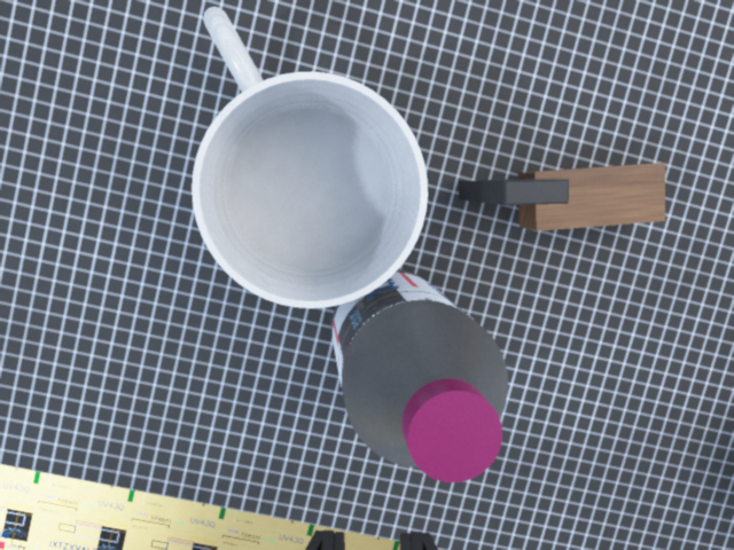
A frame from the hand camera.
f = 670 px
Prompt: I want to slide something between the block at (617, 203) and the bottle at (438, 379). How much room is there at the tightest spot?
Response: 6 centimetres

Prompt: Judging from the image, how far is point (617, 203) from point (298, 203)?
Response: 16 centimetres

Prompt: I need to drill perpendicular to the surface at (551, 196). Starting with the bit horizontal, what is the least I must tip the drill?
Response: 88°

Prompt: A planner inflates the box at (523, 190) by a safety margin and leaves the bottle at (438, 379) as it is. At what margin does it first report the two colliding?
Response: 5 centimetres

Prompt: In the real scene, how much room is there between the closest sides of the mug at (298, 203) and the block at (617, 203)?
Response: 7 centimetres

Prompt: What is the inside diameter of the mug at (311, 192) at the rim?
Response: 9 centimetres

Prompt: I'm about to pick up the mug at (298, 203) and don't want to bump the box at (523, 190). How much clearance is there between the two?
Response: 3 centimetres

